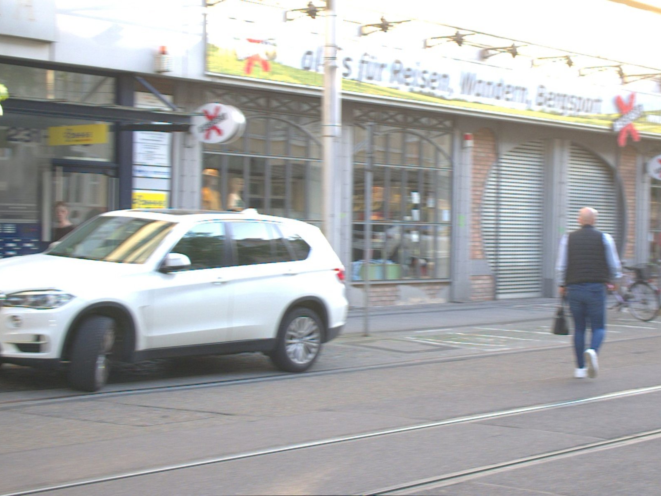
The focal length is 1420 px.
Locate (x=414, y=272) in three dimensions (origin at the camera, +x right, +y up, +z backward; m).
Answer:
(1.55, -0.46, -26.30)

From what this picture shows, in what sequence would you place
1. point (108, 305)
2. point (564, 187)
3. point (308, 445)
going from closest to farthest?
point (308, 445) → point (108, 305) → point (564, 187)

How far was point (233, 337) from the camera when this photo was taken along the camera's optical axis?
14733mm

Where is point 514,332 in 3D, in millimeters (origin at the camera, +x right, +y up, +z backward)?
(2971, -1349, -22897)

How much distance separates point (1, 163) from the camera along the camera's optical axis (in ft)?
74.4

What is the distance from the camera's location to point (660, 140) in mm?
32262

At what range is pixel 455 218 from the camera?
90.5ft

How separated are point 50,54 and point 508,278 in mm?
12585

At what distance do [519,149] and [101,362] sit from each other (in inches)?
666

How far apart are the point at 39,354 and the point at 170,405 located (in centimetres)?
132

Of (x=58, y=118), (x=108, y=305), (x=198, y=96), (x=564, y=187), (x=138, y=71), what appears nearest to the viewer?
(x=108, y=305)

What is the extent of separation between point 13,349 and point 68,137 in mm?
6421

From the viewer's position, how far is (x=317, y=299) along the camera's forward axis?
51.5 ft

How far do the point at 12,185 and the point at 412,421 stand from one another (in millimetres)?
9037

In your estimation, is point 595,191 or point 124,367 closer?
point 124,367

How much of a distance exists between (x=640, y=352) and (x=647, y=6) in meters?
13.7

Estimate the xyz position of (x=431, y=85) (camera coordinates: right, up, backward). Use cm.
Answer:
(182, 291, -2550)

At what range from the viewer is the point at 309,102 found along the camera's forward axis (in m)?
23.2

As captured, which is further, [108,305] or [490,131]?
[490,131]

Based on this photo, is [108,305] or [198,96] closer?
[108,305]

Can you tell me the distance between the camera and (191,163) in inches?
857

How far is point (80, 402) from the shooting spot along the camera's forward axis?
13.6 m

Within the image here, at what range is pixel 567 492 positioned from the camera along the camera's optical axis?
8.78 meters
